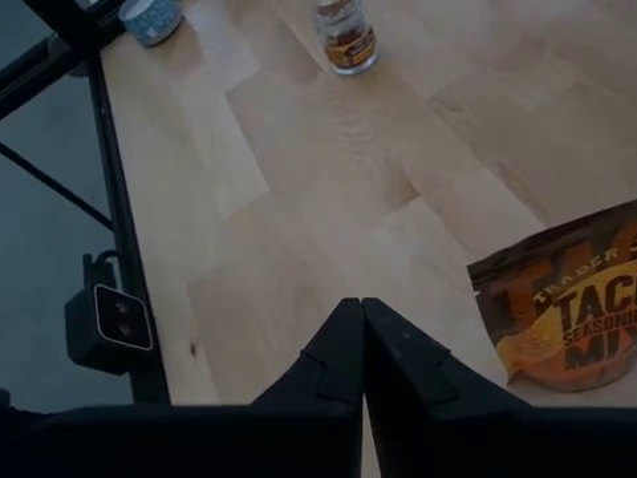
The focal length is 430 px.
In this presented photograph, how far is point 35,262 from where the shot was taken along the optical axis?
5.363 feet

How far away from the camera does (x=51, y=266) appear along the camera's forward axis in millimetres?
1586

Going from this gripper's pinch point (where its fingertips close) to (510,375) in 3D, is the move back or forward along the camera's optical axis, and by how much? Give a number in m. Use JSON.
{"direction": "forward", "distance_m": 0.087}

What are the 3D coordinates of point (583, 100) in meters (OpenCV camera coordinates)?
(0.164, -0.086, 0.264)

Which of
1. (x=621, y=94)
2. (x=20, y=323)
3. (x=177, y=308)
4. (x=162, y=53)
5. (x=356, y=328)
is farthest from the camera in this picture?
(x=20, y=323)

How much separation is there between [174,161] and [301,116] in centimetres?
12.6

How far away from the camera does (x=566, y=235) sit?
114mm

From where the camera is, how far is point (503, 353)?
0.163 meters

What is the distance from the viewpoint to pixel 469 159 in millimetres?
275

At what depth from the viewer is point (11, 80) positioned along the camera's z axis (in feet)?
1.839

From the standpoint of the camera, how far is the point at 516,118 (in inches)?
10.85

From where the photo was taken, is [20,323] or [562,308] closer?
[562,308]

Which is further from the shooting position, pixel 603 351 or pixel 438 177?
pixel 438 177

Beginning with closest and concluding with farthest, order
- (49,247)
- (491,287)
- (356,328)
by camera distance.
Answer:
(356,328), (491,287), (49,247)

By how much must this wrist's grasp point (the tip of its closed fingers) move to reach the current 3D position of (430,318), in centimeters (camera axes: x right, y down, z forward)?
(5.1, 2.5, 12.9)

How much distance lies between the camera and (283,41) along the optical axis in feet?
1.345

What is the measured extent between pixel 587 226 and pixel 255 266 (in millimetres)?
220

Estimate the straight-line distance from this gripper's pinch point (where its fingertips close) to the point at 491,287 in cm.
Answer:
4.3

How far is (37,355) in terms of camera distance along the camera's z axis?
1.404 metres

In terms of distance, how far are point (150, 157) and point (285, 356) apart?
9.81 inches

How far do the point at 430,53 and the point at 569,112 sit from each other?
11.6cm

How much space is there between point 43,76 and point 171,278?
0.403m

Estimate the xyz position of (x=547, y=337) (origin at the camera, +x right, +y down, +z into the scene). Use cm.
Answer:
(8.1, 3.5, 15.2)

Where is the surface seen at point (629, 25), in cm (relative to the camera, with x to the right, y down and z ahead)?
(20.1, -13.8, 27.5)

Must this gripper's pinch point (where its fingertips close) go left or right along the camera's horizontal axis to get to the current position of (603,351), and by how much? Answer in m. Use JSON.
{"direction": "right", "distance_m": 0.098}

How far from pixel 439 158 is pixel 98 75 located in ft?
1.468

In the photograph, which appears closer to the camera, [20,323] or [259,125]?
[259,125]
